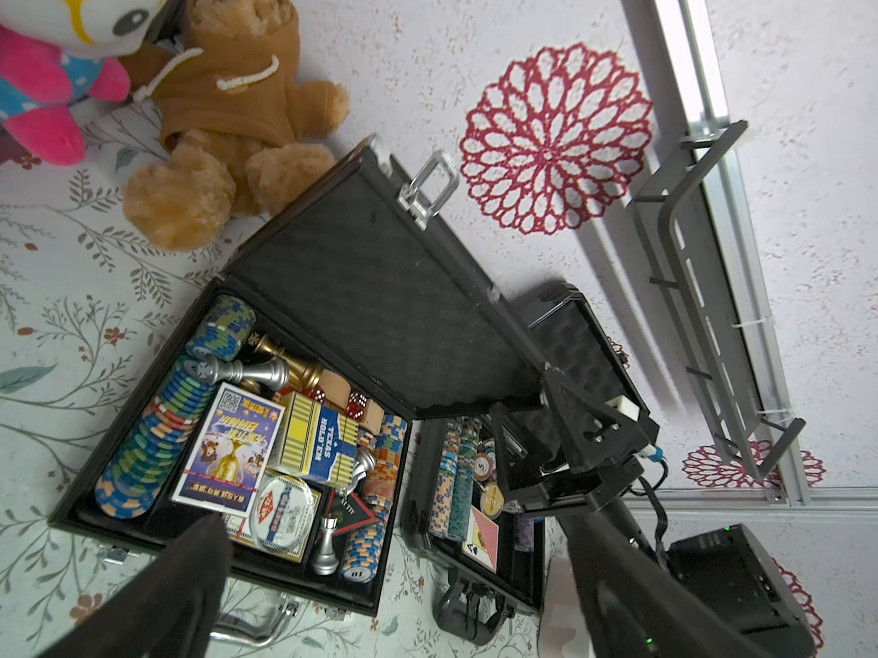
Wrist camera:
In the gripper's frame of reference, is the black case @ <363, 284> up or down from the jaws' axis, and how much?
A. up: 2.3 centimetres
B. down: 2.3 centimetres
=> B. down: 2.3 centimetres
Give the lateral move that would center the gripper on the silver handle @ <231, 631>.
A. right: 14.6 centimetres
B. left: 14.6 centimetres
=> B. left: 14.6 centimetres
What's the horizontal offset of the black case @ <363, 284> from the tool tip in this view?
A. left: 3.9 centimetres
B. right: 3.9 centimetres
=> A. left: 3.9 centimetres
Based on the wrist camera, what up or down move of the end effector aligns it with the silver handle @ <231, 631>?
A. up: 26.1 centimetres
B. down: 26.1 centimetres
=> B. down: 26.1 centimetres
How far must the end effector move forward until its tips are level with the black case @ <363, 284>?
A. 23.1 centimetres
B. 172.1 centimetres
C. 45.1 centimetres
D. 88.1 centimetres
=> A. 23.1 centimetres
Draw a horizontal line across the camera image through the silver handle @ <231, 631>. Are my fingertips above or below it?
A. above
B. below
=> A. above
